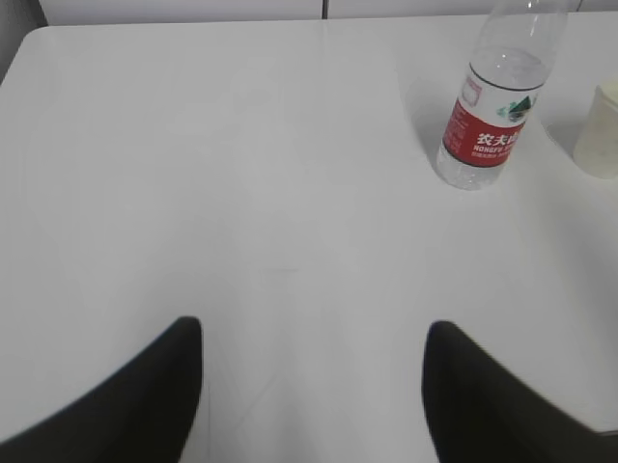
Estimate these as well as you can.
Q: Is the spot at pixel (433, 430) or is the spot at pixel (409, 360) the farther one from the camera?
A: I think the spot at pixel (409, 360).
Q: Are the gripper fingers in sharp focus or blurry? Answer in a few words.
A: Blurry and out of focus
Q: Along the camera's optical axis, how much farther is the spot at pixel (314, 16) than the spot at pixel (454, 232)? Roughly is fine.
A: That's about 28 centimetres.
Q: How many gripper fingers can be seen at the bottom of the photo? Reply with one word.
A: Two
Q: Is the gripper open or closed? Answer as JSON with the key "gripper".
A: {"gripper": "open"}
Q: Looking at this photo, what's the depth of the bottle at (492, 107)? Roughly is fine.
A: It's about 40 centimetres away.
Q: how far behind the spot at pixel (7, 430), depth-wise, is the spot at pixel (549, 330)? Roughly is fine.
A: By about 6 centimetres.
